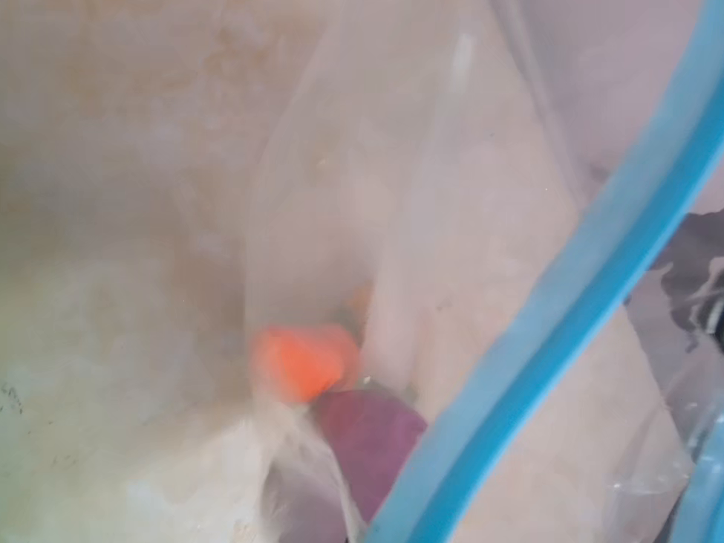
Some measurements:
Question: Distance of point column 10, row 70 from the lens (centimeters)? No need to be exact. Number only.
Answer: 28

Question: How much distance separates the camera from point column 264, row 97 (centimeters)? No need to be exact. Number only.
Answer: 37

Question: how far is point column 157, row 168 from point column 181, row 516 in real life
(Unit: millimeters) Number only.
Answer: 187

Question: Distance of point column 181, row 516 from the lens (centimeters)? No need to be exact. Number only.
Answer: 26

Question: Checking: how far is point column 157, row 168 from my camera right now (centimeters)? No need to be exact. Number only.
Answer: 31

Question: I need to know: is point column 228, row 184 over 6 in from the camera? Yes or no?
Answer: Yes.

